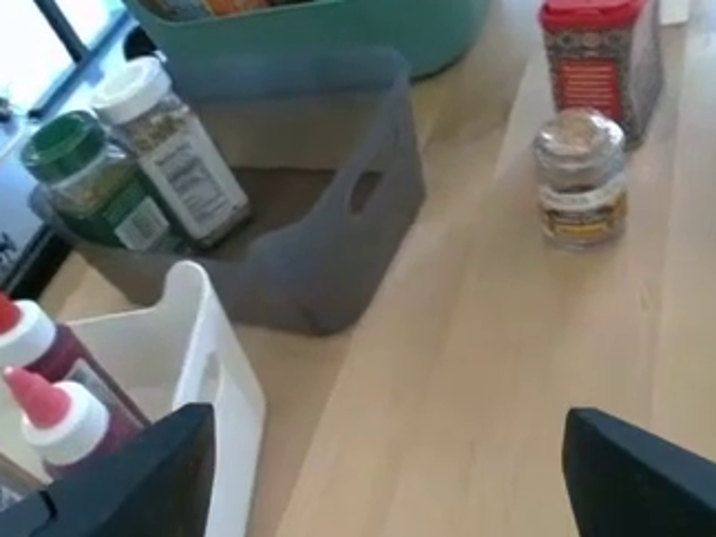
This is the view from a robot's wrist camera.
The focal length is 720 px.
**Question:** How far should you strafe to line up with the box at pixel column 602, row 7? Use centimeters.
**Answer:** Something like 12.0 centimeters to the right.

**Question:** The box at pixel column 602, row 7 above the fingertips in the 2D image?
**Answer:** Yes.

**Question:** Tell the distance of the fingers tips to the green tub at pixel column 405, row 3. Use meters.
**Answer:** Estimated at 0.392 meters.

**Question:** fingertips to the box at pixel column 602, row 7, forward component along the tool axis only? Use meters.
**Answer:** 0.262 meters in the pointing direction.

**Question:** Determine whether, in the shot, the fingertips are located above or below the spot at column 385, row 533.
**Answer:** The fingertips appear above the spot at column 385, row 533 in the shot.

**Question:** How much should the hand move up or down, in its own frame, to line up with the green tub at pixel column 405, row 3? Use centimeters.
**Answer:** Shift 8.4 centimeters up.

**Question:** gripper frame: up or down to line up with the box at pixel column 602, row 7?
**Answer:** Move the gripper up.

